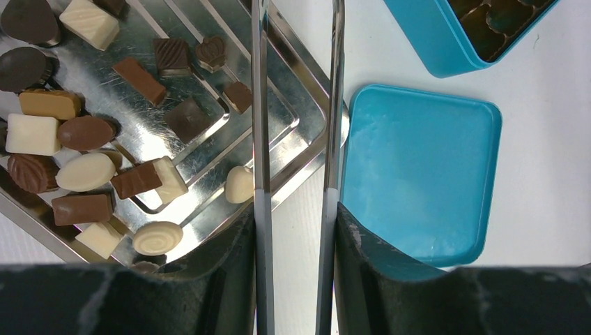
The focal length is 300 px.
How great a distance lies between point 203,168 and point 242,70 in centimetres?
9.1

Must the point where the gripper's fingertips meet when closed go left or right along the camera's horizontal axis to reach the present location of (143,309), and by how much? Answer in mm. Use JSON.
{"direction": "left", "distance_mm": 19}

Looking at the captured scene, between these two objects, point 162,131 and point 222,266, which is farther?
point 162,131

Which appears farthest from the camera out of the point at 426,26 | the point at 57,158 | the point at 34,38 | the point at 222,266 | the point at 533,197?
the point at 533,197

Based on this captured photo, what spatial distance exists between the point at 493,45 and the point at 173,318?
33.0cm

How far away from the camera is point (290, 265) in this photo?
0.294 meters

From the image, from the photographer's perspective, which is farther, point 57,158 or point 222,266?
point 57,158

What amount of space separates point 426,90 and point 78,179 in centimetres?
32.3

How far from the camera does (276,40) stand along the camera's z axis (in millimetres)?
265

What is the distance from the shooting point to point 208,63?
240 mm

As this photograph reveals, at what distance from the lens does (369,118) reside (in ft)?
0.978

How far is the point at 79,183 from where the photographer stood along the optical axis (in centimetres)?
21.8

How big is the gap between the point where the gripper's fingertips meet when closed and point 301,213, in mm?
144

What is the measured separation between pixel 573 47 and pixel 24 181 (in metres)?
0.576

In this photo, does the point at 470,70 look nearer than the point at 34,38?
No

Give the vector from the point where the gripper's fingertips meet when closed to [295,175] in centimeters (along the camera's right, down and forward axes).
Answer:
(-0.2, -1.2, 12.6)

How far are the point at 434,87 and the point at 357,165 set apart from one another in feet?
0.392

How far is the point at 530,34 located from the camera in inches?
13.66

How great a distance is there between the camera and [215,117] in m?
0.258

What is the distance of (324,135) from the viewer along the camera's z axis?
0.285 m

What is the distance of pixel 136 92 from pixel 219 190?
4.06 inches

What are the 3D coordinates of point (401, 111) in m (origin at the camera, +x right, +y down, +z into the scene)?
(0.103, -0.058, 0.307)

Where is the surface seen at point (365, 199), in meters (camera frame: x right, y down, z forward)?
(0.066, 0.031, 0.307)

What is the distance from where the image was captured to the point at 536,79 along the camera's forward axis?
357 millimetres

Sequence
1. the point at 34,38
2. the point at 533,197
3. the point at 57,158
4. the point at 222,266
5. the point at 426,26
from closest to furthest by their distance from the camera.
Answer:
the point at 222,266 → the point at 34,38 → the point at 57,158 → the point at 426,26 → the point at 533,197

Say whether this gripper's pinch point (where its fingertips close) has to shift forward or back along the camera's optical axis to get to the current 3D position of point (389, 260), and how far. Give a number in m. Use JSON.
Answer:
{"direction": "back", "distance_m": 0.072}

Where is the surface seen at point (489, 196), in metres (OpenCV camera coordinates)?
(0.220, 0.032, 0.348)
